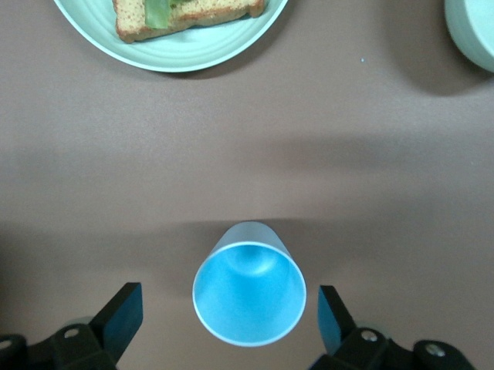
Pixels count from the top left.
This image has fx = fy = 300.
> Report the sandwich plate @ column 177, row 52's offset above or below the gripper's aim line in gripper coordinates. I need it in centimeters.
Move the gripper 16.7 cm up.
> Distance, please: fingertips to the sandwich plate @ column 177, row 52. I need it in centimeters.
Something like 19.9 cm.
